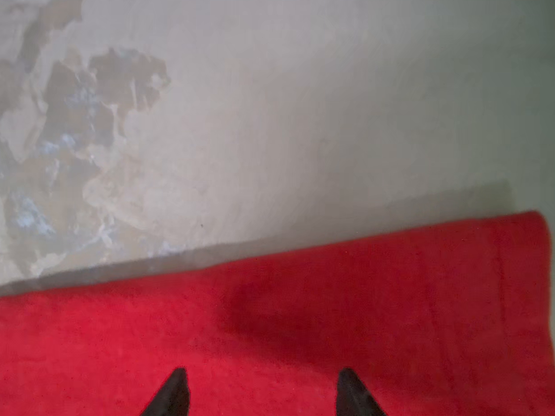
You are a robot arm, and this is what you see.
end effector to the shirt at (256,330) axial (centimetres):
2.6
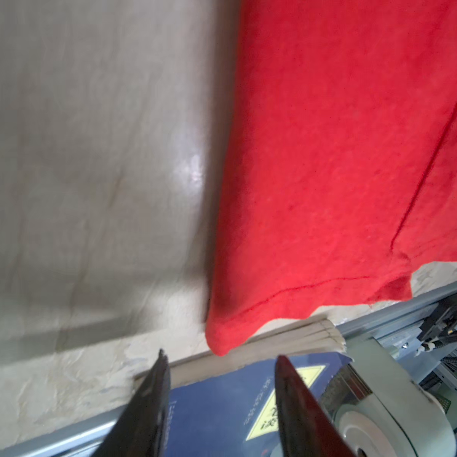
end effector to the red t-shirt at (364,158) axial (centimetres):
2.8
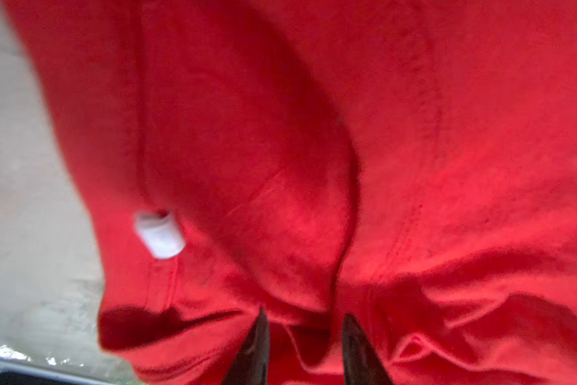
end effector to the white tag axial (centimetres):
1.8
